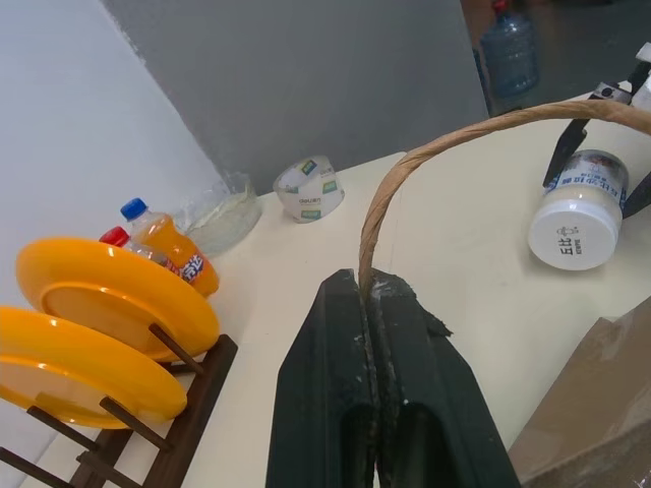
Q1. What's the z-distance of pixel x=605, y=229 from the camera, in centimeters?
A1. Approx. 27.3cm.

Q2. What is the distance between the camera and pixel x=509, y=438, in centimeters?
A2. Approx. 24.0cm.

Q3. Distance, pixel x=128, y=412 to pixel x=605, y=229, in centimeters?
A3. Approx. 37.3cm.

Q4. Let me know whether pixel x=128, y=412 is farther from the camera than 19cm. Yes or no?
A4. Yes.

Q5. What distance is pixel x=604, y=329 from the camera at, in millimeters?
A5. Approx. 254mm.

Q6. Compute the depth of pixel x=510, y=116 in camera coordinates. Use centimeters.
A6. Approx. 8.2cm.

